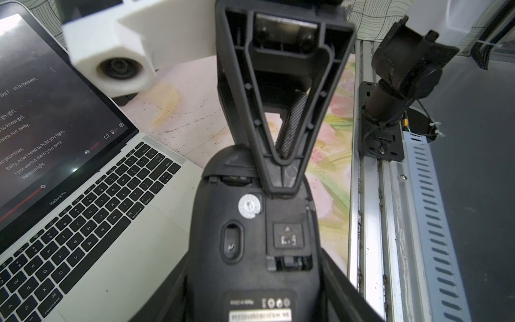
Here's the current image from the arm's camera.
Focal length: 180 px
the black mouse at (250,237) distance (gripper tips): 0.029 m
